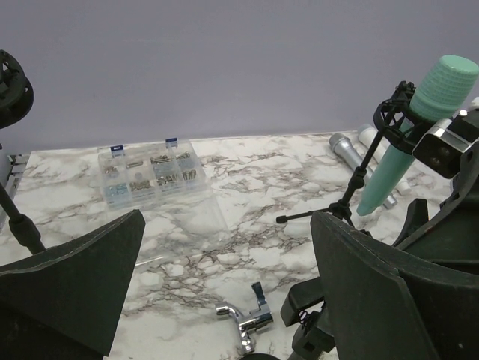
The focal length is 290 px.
Measuring the teal microphone at (439, 91)'s sideways offset from the gripper along the camera's right-to-left axis, is it positive or negative?
=> negative
If a perception system reported the teal microphone at (439, 91)'s side relative to the gripper in the camera view with left and right swapped by a bug, which side would it report, right or left?
=> left
If a second camera were placed far out along the first camera's view direction, facing back at it, which object would it see as closer, the teal microphone at (439, 91) or the chrome fitting at (243, 318)?
=> the chrome fitting
